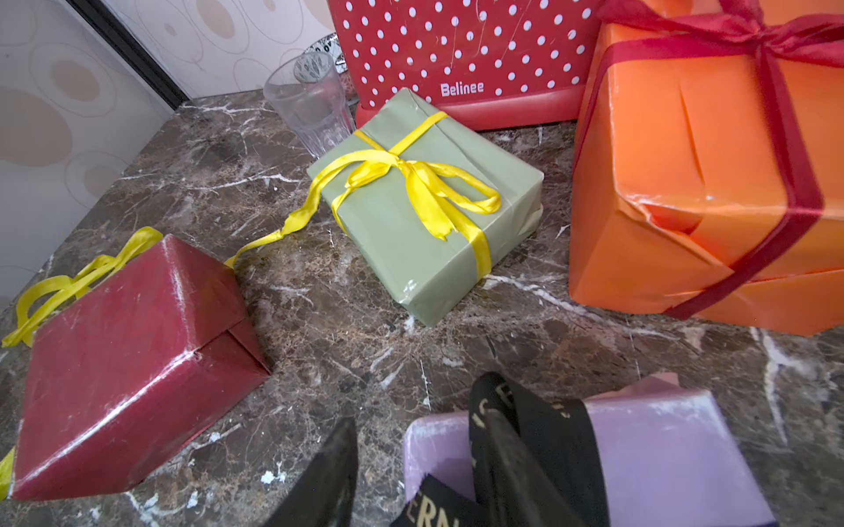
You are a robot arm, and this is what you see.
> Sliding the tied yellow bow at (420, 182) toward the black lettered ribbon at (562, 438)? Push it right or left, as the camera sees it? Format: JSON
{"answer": "right"}
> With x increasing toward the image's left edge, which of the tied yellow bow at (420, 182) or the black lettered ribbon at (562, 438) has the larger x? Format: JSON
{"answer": "the tied yellow bow"}
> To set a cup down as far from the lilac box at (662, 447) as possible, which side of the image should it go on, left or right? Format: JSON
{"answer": "left"}
